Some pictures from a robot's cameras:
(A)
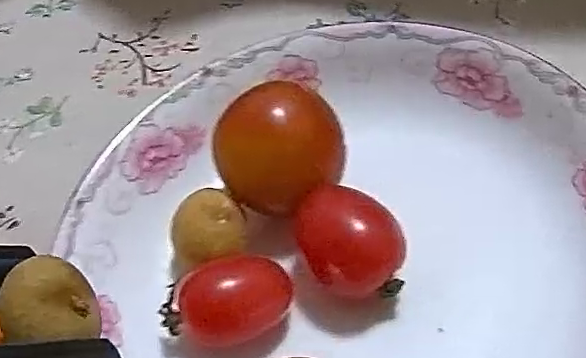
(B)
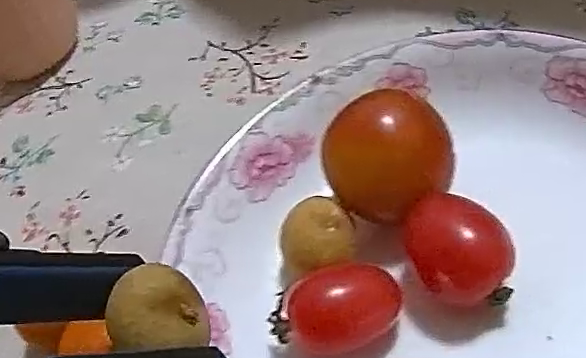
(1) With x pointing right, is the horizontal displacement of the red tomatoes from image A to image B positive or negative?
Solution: Positive.
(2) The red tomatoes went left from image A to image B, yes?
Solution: No.
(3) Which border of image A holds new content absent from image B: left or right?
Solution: Right.
